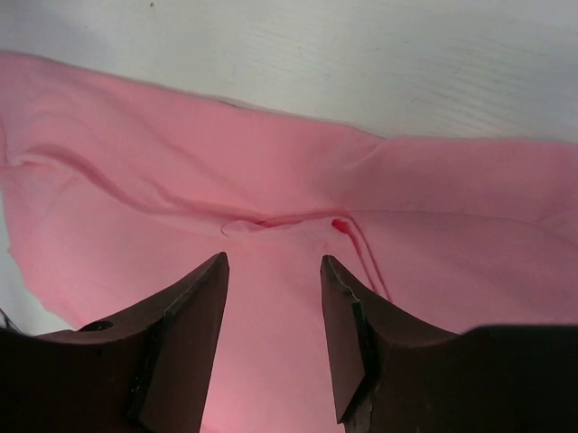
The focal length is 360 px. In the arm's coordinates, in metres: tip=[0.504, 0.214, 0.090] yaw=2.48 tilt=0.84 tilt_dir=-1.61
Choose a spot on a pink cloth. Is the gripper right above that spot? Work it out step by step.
Pink cloth: at (133, 180)
Where the gripper would land: (344, 227)
Offset right in the picture ≈ -0.200 m
Offset up in the picture ≈ 0.013 m
Picture right, in the arm's axes = (cos(yaw), sin(yaw)) = (cos(2.48), sin(2.48)) = (-0.789, 0.614)
Picture up, in the arm's axes = (-sin(yaw), cos(yaw)) = (-0.614, -0.789)
Move = offset right × picture right + offset up × picture up = -0.200 × (-0.789, 0.614) + 0.013 × (-0.614, -0.789) = (0.150, -0.133) m
New position = tip + move = (0.504, 0.214) + (0.150, -0.133) = (0.654, 0.081) m
Distance to move = √(0.150² + (-0.133)²) = 0.200 m
Lined up (within 0.02 m)? 0.200 ≥ 0.02, so no
